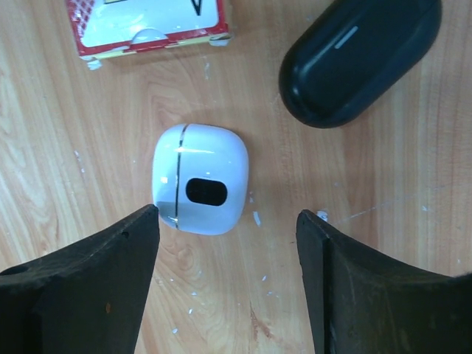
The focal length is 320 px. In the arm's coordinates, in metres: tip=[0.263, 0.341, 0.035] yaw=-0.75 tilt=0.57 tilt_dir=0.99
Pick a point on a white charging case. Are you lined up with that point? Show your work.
White charging case: pixel (200, 178)
Spot straight below the gripper: (226, 213)
Offset right in the picture ≈ -0.011 m
Offset up in the picture ≈ 0.019 m
Picture right, in the arm's axes = (cos(yaw), sin(yaw)) = (cos(-0.75), sin(-0.75)) = (0.732, -0.682)
Picture up, in the arm's axes = (-sin(yaw), cos(yaw)) = (0.682, 0.732)
Move = offset right · picture right + offset up · picture up = -0.011 · (0.732, -0.682) + 0.019 · (0.682, 0.732) = (0.005, 0.021) m
Target = tip + move = (0.263, 0.341) + (0.005, 0.021) = (0.268, 0.362) m
Distance to move = √(0.005² + 0.021²) = 0.022 m
Lined up (within 0.02 m)? 0.022 ≥ 0.02, so no
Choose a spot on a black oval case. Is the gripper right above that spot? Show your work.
Black oval case: pixel (369, 37)
Spot straight below the gripper: (226, 213)
Offset right in the picture ≈ 0.055 m
Offset up in the picture ≈ 0.074 m
Picture right, in the arm's axes = (cos(yaw), sin(yaw)) = (cos(-0.75), sin(-0.75)) = (0.732, -0.682)
Picture up, in the arm's axes = (-sin(yaw), cos(yaw)) = (0.682, 0.732)
Move = offset right · picture right + offset up · picture up = 0.055 · (0.732, -0.682) + 0.074 · (0.682, 0.732) = (0.091, 0.017) m
Target = tip + move = (0.263, 0.341) + (0.091, 0.017) = (0.354, 0.358) m
Distance to move = √(0.091² + 0.017²) = 0.093 m
Lined up (within 0.02 m)? 0.093 ≥ 0.02, so no
